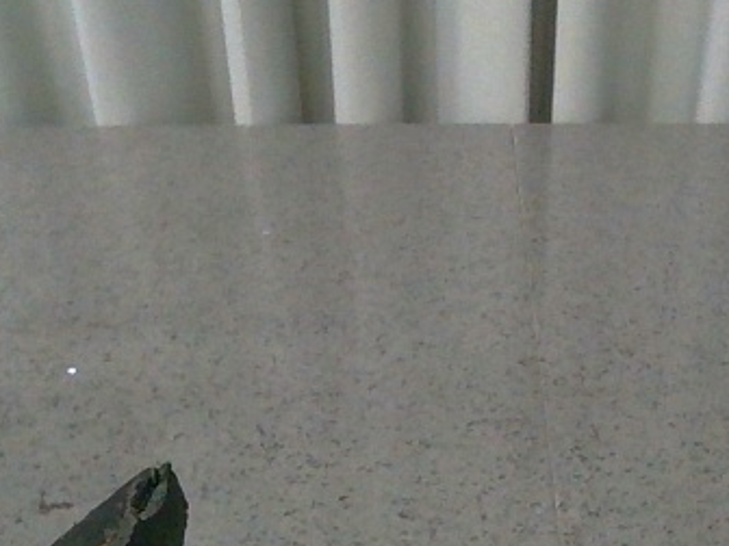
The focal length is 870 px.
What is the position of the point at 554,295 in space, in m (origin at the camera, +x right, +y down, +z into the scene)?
(0.100, 0.012, 0.449)

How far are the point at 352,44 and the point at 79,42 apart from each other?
225 mm

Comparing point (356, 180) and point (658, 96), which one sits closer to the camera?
point (356, 180)

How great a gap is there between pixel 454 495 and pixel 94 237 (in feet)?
1.011

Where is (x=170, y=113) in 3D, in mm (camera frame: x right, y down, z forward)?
(-164, -136, 757)

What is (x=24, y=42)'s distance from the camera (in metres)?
0.749

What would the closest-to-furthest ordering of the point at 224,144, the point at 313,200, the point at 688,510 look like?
the point at 688,510
the point at 313,200
the point at 224,144

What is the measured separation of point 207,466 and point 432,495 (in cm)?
9.0

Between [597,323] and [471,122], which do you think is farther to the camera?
[471,122]

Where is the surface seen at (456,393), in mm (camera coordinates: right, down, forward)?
(41, 53, 379)

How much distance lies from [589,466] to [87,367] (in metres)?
0.233

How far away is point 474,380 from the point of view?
38.6 centimetres

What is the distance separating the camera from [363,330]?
42.8 cm

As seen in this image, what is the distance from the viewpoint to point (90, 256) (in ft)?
1.691

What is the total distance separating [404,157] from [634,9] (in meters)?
0.227

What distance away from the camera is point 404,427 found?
359 millimetres

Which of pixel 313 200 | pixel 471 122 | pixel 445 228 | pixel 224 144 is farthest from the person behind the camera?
pixel 471 122

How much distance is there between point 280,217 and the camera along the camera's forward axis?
54.9cm

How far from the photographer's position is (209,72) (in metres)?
0.756

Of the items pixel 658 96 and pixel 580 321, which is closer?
pixel 580 321

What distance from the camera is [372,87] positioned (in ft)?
2.332

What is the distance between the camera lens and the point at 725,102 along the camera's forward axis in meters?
0.685

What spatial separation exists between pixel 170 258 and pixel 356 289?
0.116 m
